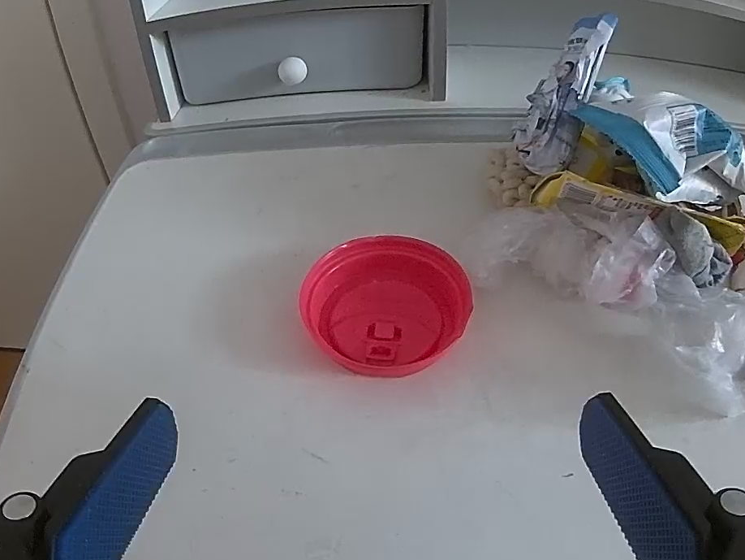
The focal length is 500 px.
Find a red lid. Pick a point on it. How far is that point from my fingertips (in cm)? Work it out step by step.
Where the fingertips would meet: at (372, 391), depth ≈ 13.1 cm
Red lid: at (386, 303), depth ≈ 27.0 cm
Forward = object depth − fingertip depth = 27.0 − 13.1 = 13.9 cm
Right of the fingertips ≈ 0.8 cm
Down from the fingertips ≈ -1.2 cm
Total distance = √(forward² + right² + down²) = √(13.9² + 0.8² + (-1.2)²) = 14.0 cm
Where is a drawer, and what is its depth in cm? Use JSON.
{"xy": [346, 46], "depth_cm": 41.1}
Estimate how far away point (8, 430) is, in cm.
21.0
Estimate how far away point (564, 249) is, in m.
0.247
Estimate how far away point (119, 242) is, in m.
0.314
